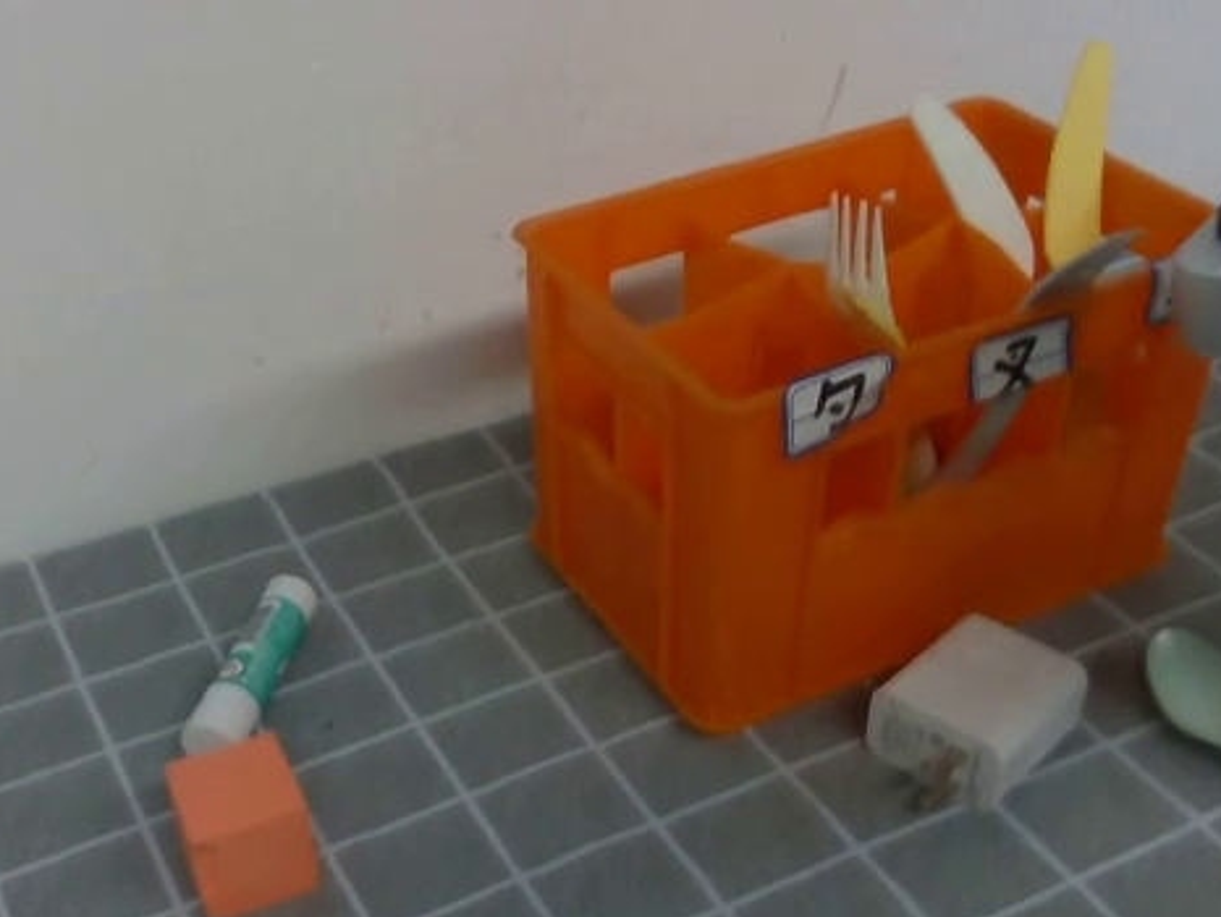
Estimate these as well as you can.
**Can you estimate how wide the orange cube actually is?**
Roughly 0.04 m

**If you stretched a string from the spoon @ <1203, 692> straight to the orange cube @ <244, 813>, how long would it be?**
Roughly 0.31 m

